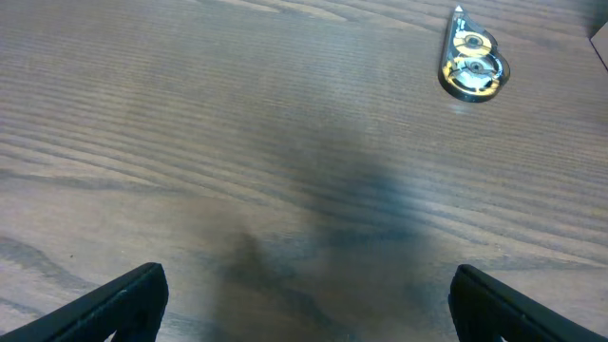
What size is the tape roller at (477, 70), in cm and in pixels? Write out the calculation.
Real span ≈ 5.6 cm
Endpoints: (445, 41), (498, 90)
Span in the image = √((498 - 445)² + (90 - 41)²) = 72 px
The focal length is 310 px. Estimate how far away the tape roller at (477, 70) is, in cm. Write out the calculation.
Distance = focal length × real span / span in the image = 310 × 5.6 / 72 = 24.1 cm
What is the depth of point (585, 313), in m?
0.16
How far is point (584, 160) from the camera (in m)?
0.20
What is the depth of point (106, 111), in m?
0.22
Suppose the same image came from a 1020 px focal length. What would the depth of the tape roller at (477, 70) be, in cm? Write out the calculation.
Distance = focal length × real span / span in the image = 1020 × 5.6 / 72 = 79.3 cm
